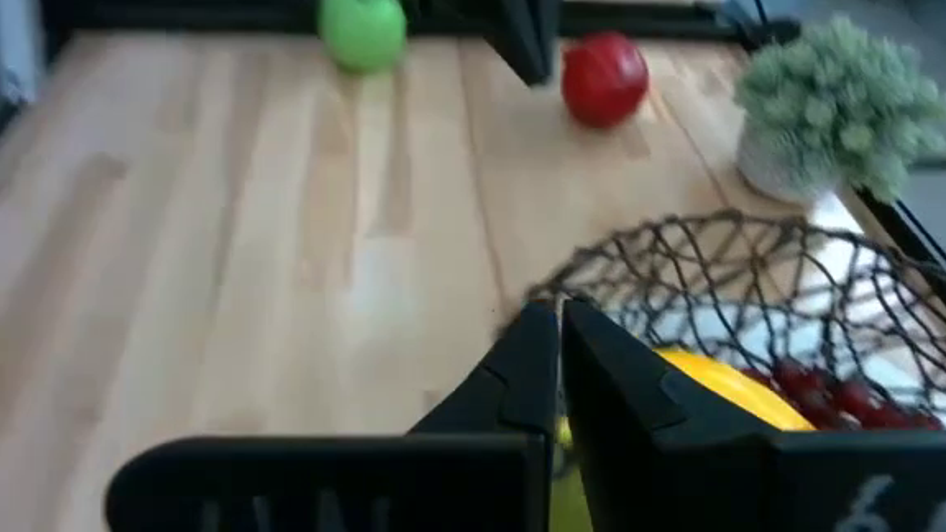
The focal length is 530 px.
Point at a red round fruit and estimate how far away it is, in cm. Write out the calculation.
Pixel: (606, 69)
Edge pixels: (605, 33), (605, 127)
Apparent size = 127 - 33 = 94 px
Physical size ~ 8.4 cm
Depth = focal length * physical size / apparent size = 530 * 8.4 / 94 = 47.4 cm
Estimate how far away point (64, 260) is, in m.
0.356
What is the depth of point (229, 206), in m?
0.403
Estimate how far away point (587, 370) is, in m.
0.078
